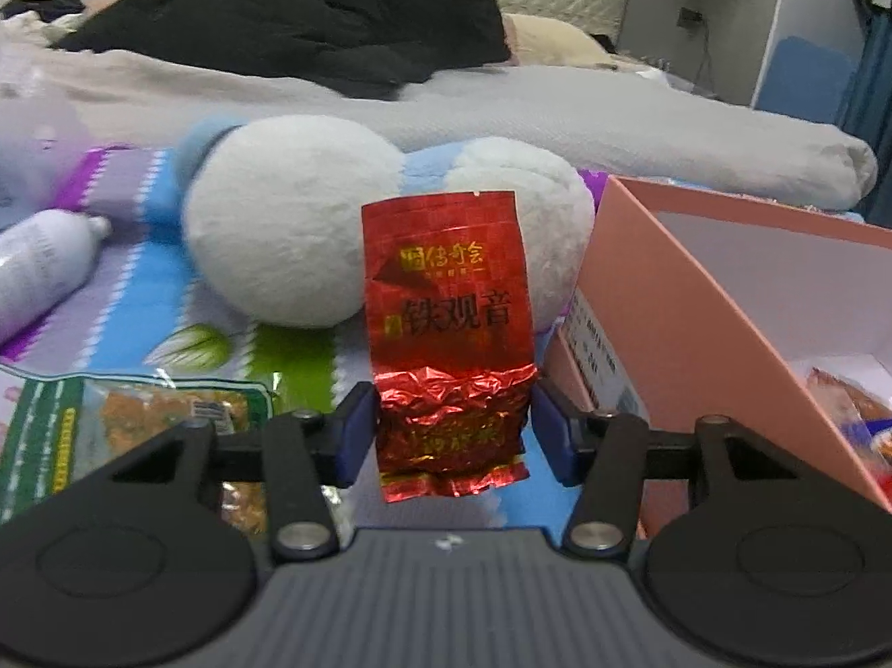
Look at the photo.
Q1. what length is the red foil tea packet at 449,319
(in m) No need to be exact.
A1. 0.09 m.

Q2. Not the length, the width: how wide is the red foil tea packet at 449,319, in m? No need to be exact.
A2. Looks like 0.05 m.

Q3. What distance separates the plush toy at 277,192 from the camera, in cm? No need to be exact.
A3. Roughly 24 cm.

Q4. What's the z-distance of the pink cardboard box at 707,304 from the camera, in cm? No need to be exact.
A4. I'd estimate 13 cm.

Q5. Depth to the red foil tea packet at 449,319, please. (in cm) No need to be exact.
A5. Estimated at 14 cm.

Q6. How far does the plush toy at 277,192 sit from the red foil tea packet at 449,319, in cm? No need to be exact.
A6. 15 cm or so.

